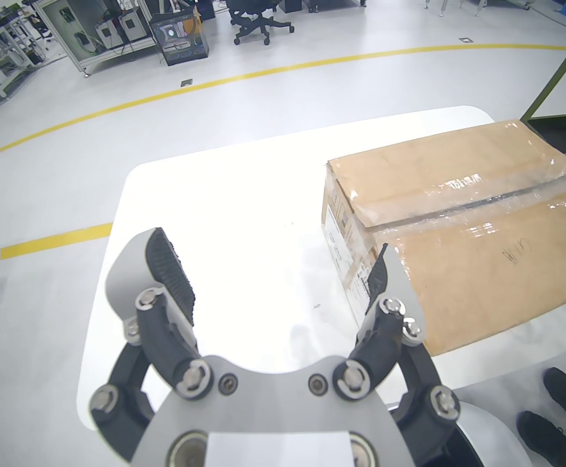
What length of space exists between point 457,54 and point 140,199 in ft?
9.492

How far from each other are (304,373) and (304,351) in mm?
304

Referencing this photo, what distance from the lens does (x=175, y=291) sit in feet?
0.315

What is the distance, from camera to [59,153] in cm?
167.6

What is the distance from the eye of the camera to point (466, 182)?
0.793 ft

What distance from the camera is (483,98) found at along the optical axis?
1.453 m

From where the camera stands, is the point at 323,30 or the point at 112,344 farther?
the point at 323,30

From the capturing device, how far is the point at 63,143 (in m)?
1.736

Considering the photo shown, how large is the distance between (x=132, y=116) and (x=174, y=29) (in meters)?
1.030

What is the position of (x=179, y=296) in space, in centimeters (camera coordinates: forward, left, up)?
(9.8, 4.5, -2.9)

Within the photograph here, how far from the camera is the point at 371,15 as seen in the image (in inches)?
90.20

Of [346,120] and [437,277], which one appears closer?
[437,277]

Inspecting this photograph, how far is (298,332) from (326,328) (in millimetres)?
46

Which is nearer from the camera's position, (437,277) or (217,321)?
(437,277)

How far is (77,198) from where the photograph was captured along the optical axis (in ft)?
4.609

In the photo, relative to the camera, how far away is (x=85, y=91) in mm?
2143

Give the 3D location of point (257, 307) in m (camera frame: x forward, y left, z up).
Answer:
(0.366, 0.032, -0.126)

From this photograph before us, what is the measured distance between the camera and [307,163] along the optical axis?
20.02 inches

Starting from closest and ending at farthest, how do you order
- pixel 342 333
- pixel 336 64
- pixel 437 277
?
pixel 437 277 → pixel 342 333 → pixel 336 64

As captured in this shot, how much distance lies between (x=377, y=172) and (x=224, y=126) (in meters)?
1.582

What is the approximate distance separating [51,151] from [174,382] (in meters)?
2.686

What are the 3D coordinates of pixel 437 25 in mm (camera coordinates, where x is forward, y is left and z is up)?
(2091, -1822, 2368)

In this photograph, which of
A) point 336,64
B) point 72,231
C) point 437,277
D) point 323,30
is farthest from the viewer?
point 323,30
